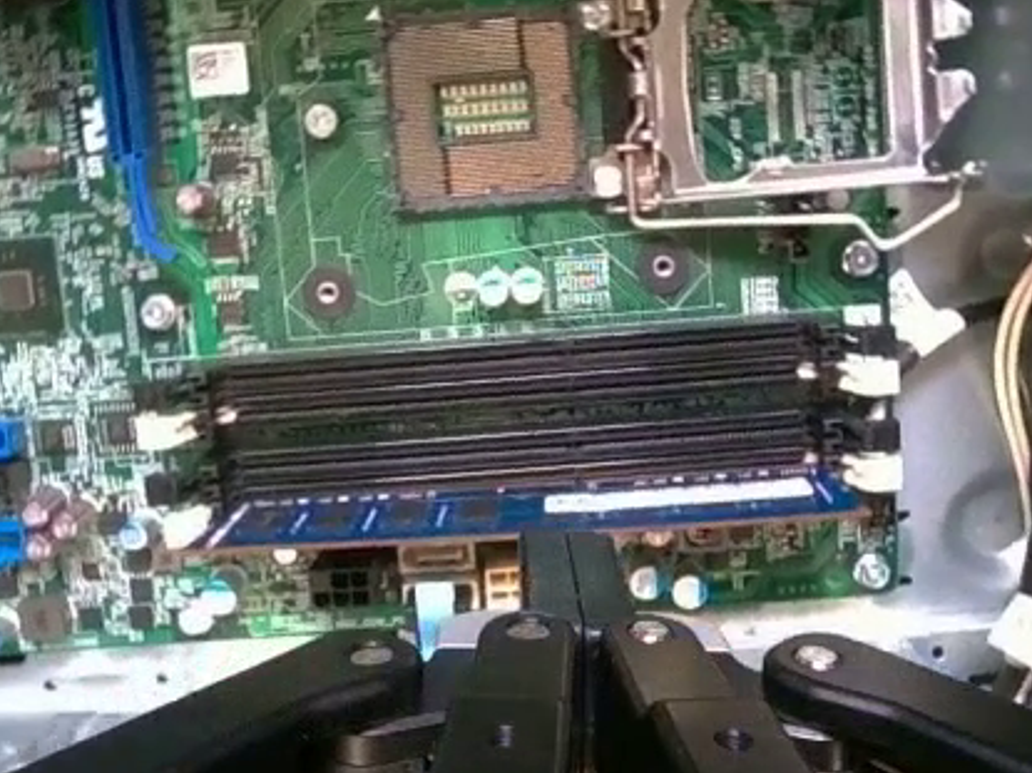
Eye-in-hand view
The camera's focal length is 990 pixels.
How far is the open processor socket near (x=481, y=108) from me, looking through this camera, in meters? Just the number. 0.216
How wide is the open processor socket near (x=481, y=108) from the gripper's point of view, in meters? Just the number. 0.040
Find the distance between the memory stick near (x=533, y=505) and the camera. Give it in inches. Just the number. 8.1
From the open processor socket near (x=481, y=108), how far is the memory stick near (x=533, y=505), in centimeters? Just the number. 8.7
